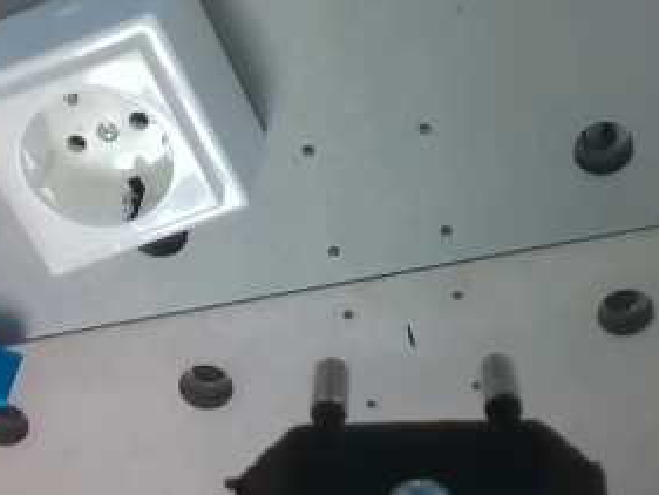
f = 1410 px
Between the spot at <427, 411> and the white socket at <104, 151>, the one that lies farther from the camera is the spot at <427, 411>.
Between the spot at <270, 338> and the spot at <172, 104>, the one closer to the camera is the spot at <172, 104>.
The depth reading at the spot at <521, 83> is 41.9 cm.
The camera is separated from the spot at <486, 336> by 46.6 cm.
